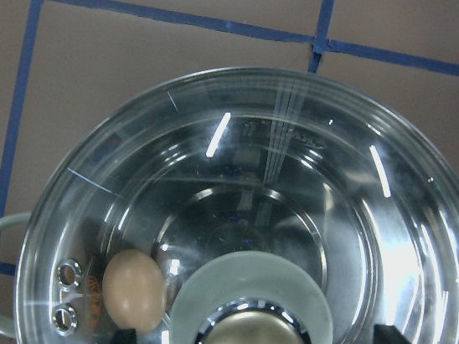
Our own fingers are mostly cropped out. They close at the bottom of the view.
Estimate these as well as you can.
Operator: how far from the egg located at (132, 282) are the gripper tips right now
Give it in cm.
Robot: 12.2 cm.
